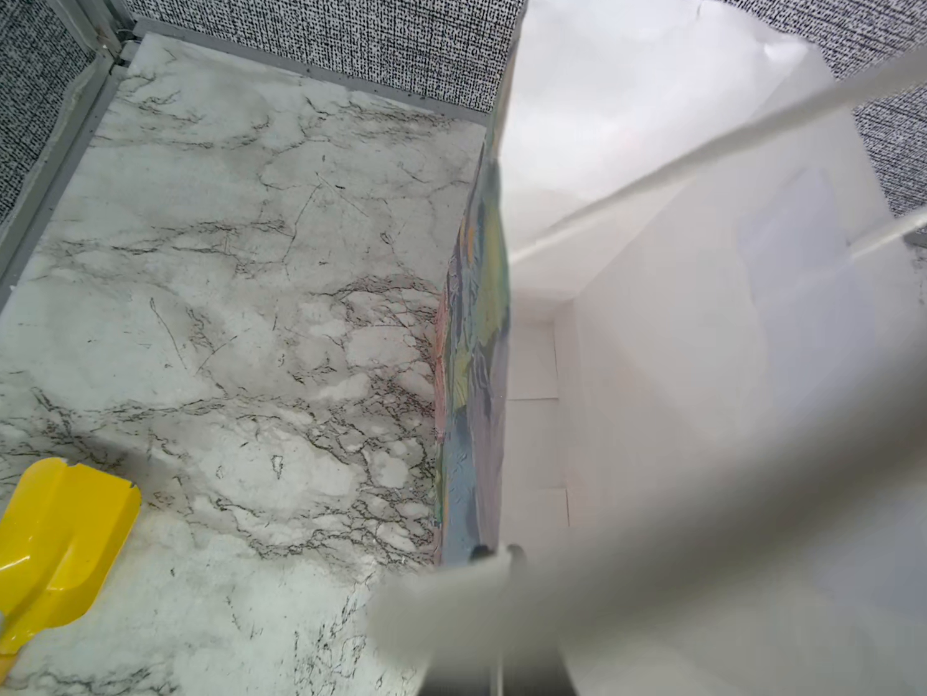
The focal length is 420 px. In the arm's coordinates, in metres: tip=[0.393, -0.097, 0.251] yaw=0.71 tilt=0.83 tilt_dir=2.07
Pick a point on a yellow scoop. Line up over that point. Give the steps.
Yellow scoop: at (54, 531)
Where the gripper would land: (416, 514)
Error right in the image ≈ -0.222 m
Error up in the image ≈ -0.005 m
Image right, in the arm's axes = (cos(yaw), sin(yaw)) = (cos(0.71), sin(0.71)) = (0.758, 0.652)
Image up, in the arm's axes = (-sin(yaw), cos(yaw)) = (-0.652, 0.758)
Move = error right × image right + error up × image up = -0.222 × (0.758, 0.652) + (-0.005) × (-0.652, 0.758) = (-0.165, -0.149) m
Goal = tip + move = (0.393, -0.097) + (-0.165, -0.149) = (0.228, -0.246) m
Distance to move = √((-0.165)² + (-0.149)²) = 0.222 m
Lined up already (within 0.02 m)? 0.222 ≥ 0.02, so no
